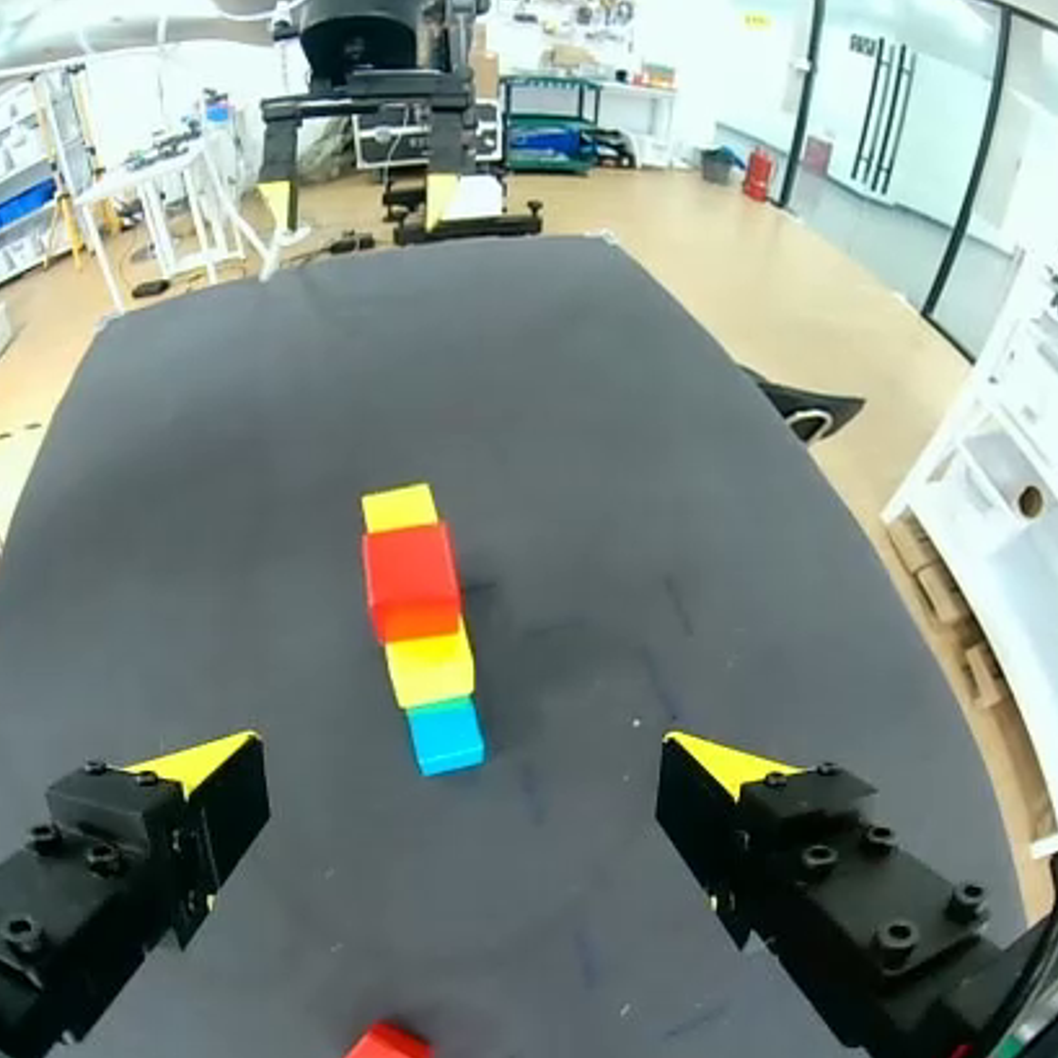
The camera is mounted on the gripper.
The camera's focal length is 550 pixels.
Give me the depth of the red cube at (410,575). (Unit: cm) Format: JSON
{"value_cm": 18.0}
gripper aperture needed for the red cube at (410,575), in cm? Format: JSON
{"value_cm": 3.0}
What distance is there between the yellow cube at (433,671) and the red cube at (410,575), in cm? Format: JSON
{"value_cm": 4.1}
